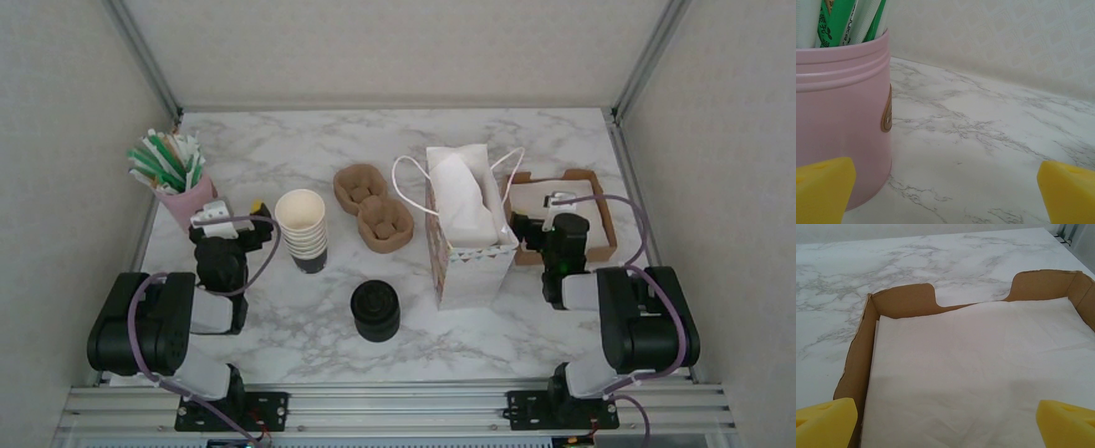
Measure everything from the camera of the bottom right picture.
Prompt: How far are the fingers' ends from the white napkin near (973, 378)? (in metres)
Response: Around 0.054 metres, I'd say.

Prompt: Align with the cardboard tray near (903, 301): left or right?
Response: Easy: left.

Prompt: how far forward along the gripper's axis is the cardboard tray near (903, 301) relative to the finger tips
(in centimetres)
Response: Approximately 10.9 centimetres.

